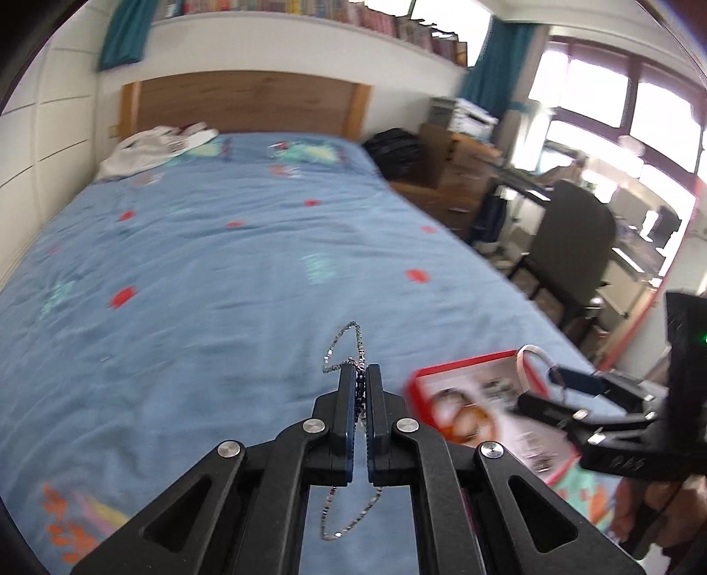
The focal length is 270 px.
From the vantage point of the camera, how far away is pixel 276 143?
1.078 m

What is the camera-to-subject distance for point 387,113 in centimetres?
149.2

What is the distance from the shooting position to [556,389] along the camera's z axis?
13.80 inches

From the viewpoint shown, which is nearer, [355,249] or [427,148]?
[355,249]

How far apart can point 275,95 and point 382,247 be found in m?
1.297

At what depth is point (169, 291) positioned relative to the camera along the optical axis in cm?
34.5

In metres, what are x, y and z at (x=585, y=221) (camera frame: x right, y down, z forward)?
(0.898, -0.318, 0.768)

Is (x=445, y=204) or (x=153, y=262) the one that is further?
(x=445, y=204)

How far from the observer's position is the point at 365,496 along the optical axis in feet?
0.686

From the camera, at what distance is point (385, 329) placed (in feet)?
1.291

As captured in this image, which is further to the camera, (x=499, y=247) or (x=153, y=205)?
(x=499, y=247)

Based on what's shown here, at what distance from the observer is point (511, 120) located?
4.755 feet

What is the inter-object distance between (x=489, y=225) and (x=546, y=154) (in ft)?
2.491

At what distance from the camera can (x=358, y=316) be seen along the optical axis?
0.404 metres

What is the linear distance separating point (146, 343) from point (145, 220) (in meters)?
0.417

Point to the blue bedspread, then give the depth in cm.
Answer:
[212, 274], 39.7 cm

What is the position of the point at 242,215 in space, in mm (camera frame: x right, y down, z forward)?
(-276, -205, 582)

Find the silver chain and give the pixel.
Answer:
[349, 350]

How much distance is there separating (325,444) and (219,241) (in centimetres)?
50.6
